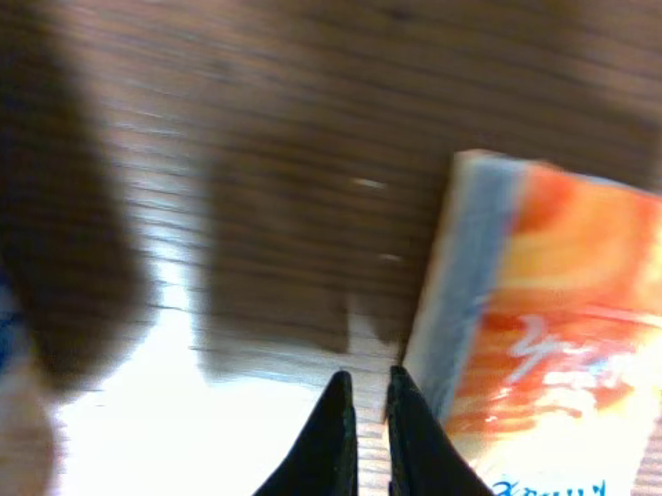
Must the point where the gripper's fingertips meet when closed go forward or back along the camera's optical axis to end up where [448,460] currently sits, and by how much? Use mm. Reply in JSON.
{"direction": "back", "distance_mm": 36}

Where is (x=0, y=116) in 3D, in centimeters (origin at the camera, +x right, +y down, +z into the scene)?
(-6.4, -2.6, 9.1)

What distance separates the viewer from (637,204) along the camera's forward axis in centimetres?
9.9

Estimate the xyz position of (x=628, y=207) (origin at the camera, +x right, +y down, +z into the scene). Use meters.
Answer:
(0.069, -0.009, 0.098)

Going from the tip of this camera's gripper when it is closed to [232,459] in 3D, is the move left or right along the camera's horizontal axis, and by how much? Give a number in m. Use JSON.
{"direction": "left", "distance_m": 0.031}

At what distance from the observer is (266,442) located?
0.369ft

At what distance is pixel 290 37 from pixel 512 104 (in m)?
0.051

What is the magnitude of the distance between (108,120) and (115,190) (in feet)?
0.046

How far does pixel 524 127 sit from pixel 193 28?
0.074 meters

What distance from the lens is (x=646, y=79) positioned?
0.325 feet

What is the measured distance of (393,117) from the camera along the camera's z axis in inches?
3.81

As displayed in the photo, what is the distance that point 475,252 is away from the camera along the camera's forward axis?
99 millimetres

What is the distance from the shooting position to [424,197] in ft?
0.332

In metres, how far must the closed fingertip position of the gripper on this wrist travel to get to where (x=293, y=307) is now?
0.027

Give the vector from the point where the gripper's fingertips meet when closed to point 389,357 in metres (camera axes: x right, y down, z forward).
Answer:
(0.008, -0.007, 0.015)

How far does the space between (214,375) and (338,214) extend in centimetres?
4.8

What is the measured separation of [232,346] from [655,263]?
103 millimetres

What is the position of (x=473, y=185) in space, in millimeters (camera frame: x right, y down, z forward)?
(32, -14, 97)

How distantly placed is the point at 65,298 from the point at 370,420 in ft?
0.250

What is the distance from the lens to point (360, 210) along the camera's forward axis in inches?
3.97

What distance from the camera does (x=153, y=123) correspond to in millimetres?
93

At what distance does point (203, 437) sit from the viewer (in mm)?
111
